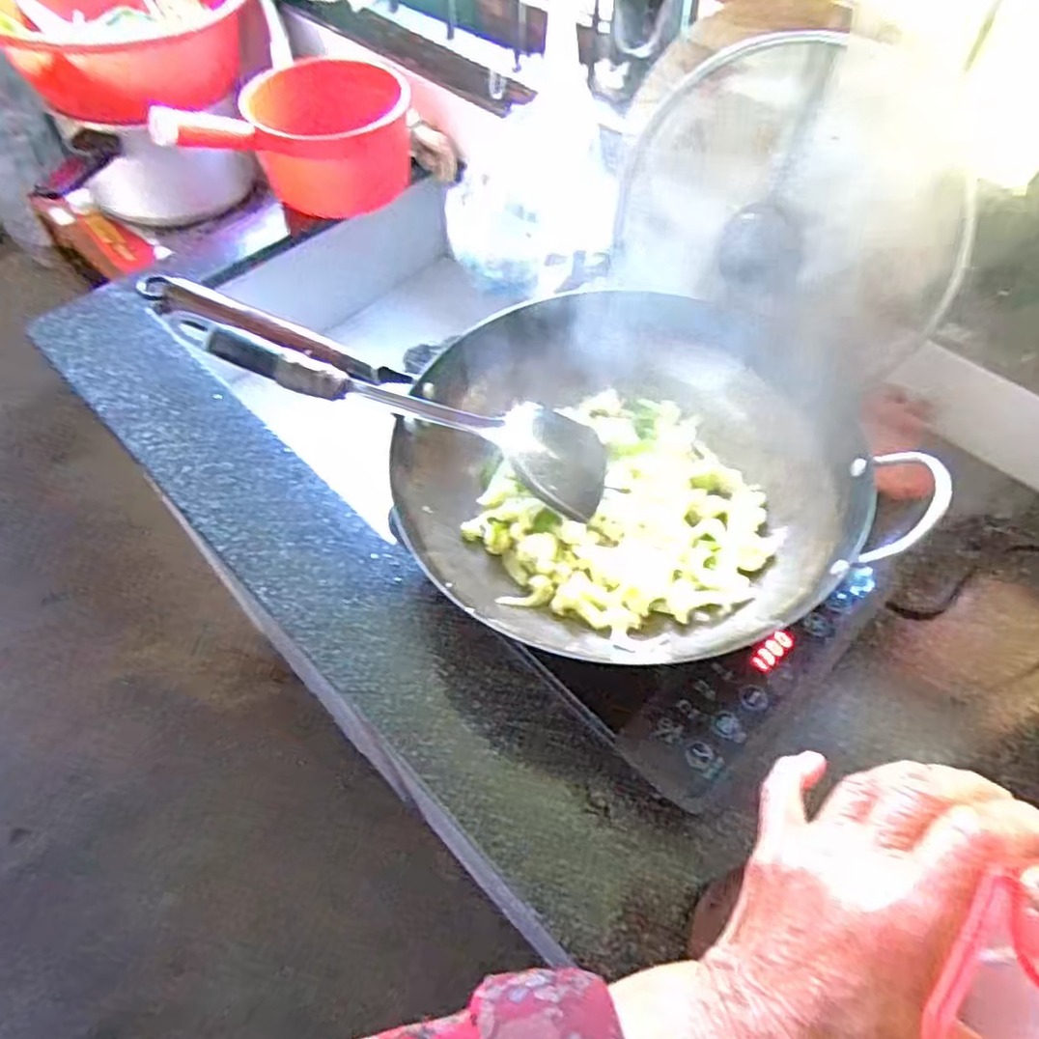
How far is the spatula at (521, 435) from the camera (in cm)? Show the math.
Endpoints: (181, 320), (596, 509)
Real span ≈ 34.5 cm
Span in the image = √((596 - 181)² + (509 - 320)²) = 456 px
Focal length ≈ 690 px
Depth = focal length × real span / span in the image = 690 × 34.5 / 456 = 52.2 cm
